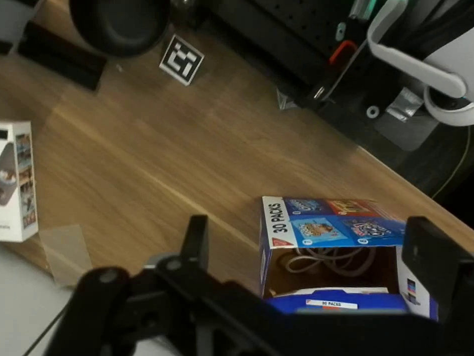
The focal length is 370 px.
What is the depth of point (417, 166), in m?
1.45
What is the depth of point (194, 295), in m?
0.10
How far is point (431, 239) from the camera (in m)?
0.14
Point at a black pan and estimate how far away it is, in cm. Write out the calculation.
Location: (120, 22)
Opposite edges: (75, 26), (167, 26)
Size in the image = 167 - 75 = 92 px
Real size ≈ 15.3 cm
Depth = focal length · real size / size in the image = 370 · 15.3 / 92 = 61.5 cm
